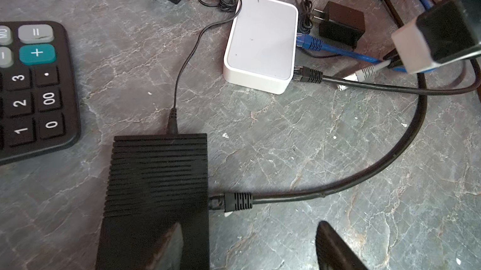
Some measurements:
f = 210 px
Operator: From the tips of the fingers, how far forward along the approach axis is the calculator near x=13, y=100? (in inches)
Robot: About 3.3 inches.
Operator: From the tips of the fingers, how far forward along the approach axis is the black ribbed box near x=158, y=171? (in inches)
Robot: About 2.2 inches.
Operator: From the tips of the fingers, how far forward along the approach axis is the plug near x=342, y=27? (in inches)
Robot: About 8.4 inches.
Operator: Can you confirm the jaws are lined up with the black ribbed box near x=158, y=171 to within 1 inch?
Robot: no
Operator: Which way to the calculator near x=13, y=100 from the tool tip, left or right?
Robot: The calculator near x=13, y=100? left.
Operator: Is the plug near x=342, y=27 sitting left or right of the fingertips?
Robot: Pretty sure it's right.
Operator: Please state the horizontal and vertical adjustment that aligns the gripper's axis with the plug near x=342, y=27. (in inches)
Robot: Go 4.6 inches right and 2.4 inches up.
